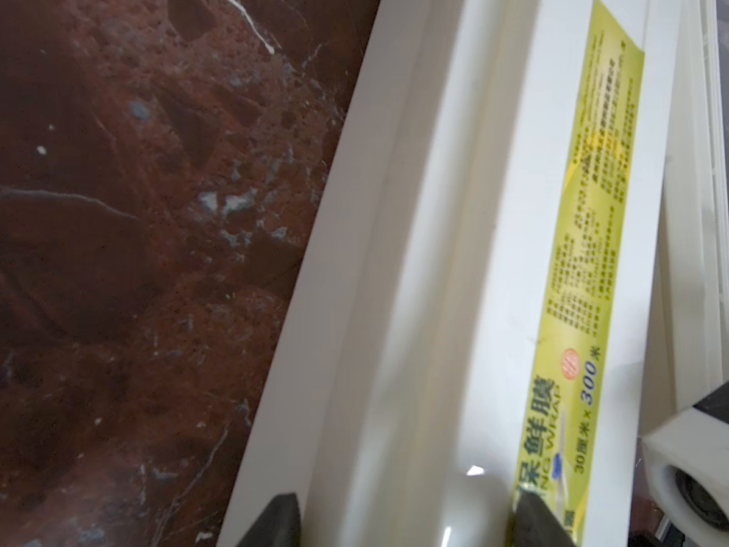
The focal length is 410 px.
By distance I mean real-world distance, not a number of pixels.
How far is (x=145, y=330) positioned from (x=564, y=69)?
0.14m

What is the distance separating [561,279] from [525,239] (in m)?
0.02

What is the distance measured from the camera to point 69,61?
0.403ft

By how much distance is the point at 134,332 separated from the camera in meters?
0.13

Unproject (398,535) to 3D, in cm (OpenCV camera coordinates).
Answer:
(0.7, 4.9, 8.1)

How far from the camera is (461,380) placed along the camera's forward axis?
0.09 metres

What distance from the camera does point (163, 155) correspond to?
0.443 ft

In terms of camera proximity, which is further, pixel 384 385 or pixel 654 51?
pixel 654 51

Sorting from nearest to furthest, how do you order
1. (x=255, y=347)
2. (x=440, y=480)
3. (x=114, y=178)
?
(x=440, y=480)
(x=114, y=178)
(x=255, y=347)

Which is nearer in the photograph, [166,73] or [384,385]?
[384,385]

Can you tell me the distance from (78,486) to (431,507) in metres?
0.10

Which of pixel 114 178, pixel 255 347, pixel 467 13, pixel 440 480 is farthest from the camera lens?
pixel 255 347

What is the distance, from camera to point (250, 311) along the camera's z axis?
0.15 meters

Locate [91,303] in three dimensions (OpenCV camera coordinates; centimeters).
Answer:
(-7.5, 0.8, 12.3)

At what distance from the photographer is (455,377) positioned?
8.7 centimetres

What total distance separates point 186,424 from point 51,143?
8.3 cm

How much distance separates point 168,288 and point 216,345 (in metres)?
0.02

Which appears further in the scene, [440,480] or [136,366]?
[136,366]

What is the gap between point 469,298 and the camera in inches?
3.55

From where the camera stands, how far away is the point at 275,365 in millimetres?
147

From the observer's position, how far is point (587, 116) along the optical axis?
10.8 cm

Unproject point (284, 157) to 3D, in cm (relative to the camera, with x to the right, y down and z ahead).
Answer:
(-2.9, -4.0, 15.9)

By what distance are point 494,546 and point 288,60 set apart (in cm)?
16.1
